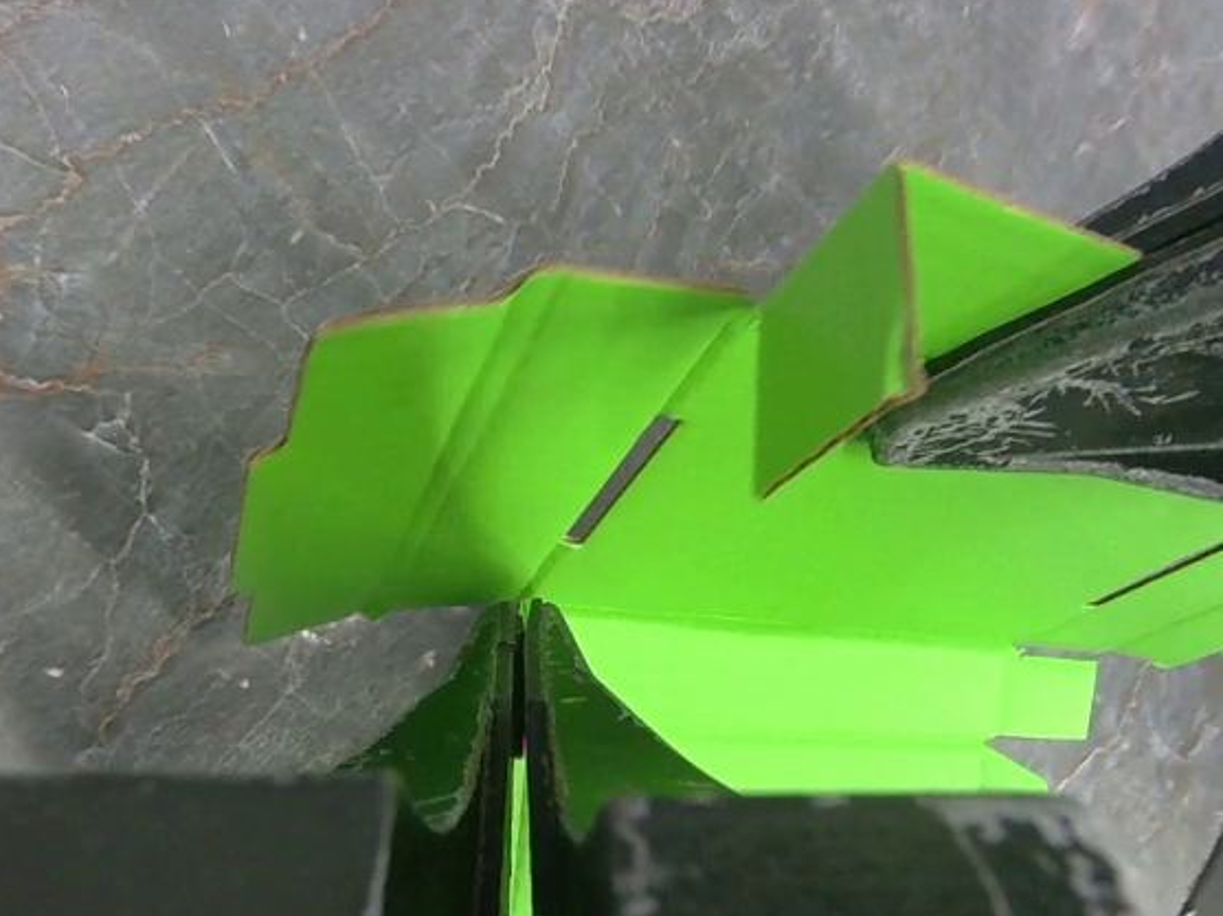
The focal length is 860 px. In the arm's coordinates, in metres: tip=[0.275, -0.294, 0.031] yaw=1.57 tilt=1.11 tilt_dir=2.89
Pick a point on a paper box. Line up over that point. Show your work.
Paper box: at (784, 537)
Spot straight below the gripper: (470, 636)
Error right in the picture ≈ 0.036 m
Error up in the picture ≈ 0.015 m
Picture right, in the arm's axes = (cos(yaw), sin(yaw)) = (cos(1.57), sin(1.57)) = (0.001, 1.000)
Picture up, in the arm's axes = (-sin(yaw), cos(yaw)) = (-1.000, 0.001)
Move = error right · picture right + error up · picture up = 0.036 · (0.001, 1.000) + 0.015 · (-1.000, 0.001) = (-0.015, 0.036) m
Goal = tip + move = (0.275, -0.294) + (-0.015, 0.036) = (0.260, -0.258) m
Length of the move = √((-0.015)² + 0.036²) = 0.039 m
Already lined up (within 0.02 m)? 0.039 ≥ 0.02, so no
